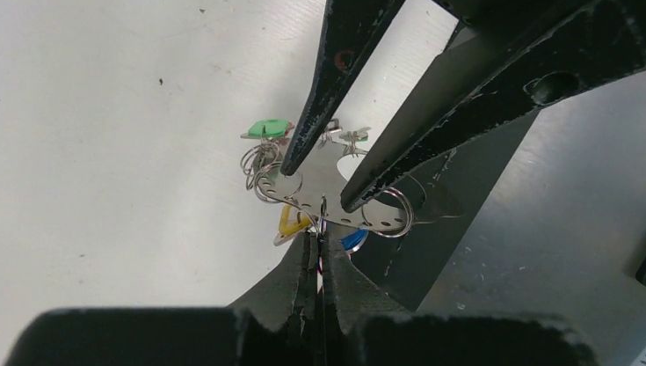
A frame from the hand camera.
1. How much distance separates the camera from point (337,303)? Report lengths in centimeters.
7.8 centimeters
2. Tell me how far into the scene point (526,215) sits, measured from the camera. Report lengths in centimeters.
45.2 centimeters
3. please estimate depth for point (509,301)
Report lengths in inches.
19.1 inches
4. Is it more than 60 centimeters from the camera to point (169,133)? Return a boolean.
False
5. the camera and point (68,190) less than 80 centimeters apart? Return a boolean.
True
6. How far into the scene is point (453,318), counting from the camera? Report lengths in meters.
0.033 meters
